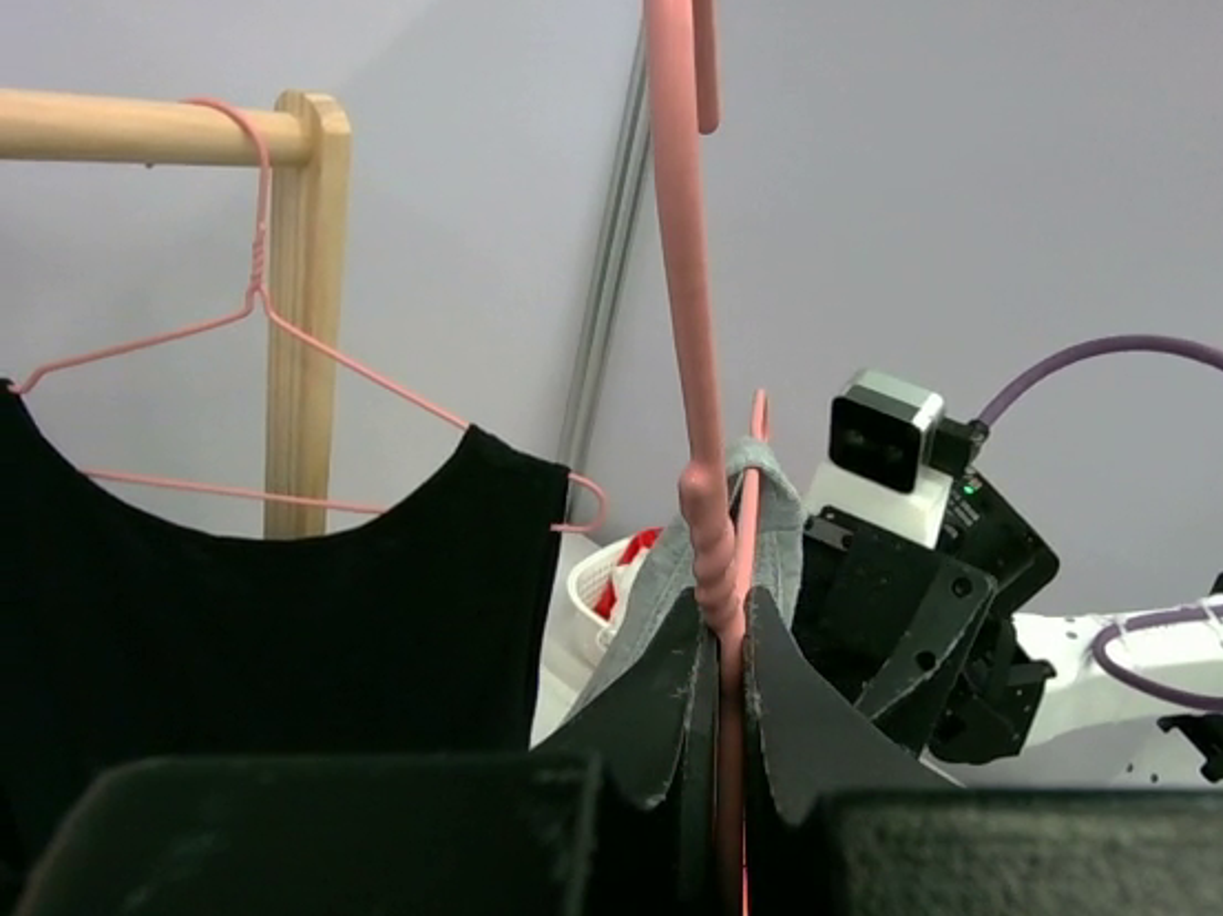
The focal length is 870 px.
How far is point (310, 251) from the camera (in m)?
0.476
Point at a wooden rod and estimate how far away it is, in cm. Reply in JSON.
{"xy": [85, 129], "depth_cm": 36.7}
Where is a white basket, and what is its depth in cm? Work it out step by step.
Location: (587, 583)
Endpoints: (579, 655), (601, 549)
Span in pixels = sqrt((601 - 579)^2 + (655 - 549)^2) = 108 px
Physical span ≈ 12.7 cm
Distance from the camera = focal length * physical span / span in pixels = 870 * 12.7 / 108 = 102.3 cm
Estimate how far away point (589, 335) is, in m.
1.126
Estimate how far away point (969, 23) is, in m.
0.793
